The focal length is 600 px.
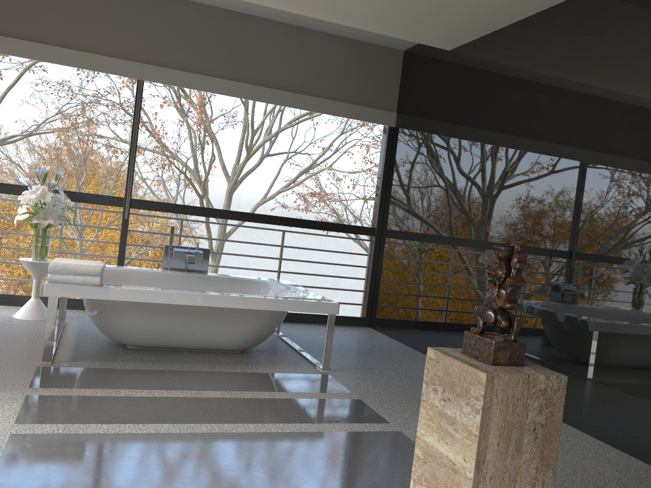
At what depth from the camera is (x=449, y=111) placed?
5.42m

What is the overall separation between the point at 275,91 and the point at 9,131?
3.33 metres

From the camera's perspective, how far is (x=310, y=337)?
18.3ft

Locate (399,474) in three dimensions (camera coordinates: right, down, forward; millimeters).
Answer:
(326, 1018, 2649)

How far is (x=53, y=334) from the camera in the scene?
3670mm

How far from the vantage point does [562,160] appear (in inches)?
158

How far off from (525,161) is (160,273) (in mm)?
3025

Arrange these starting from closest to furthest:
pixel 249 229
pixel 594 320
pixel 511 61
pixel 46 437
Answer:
pixel 46 437, pixel 594 320, pixel 511 61, pixel 249 229

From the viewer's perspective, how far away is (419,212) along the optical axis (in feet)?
18.9

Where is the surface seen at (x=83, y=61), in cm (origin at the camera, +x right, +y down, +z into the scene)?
(-217, -163, 532)

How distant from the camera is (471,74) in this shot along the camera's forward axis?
5138 millimetres

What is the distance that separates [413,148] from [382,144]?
529 centimetres

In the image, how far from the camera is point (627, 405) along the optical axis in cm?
335

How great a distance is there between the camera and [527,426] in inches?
68.8

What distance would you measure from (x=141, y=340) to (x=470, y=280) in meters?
2.58

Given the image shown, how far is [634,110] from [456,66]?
7.00ft

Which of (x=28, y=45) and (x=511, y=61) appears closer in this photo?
(x=511, y=61)

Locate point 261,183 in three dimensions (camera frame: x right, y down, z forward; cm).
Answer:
(-83, -78, 776)

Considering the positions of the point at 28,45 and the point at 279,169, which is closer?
the point at 28,45

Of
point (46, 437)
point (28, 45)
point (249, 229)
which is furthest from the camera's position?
point (249, 229)

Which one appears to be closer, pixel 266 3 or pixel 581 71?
pixel 581 71

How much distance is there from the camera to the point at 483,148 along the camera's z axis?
488 cm

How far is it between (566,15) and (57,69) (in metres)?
5.81
